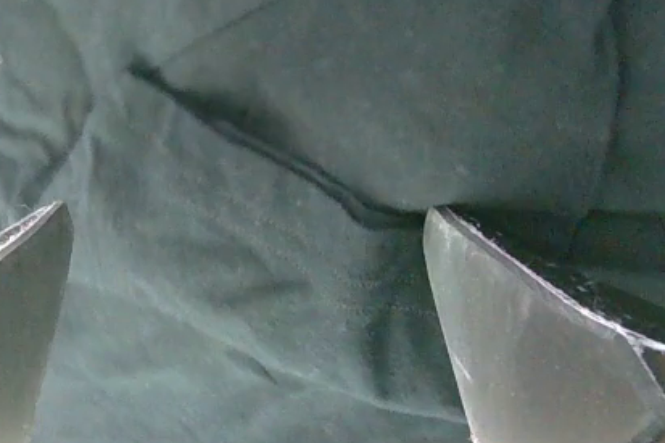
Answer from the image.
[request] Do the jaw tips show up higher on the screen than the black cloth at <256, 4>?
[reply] no
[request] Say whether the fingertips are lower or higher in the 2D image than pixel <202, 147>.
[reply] lower
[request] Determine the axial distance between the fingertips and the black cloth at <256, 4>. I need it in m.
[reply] 0.036 m
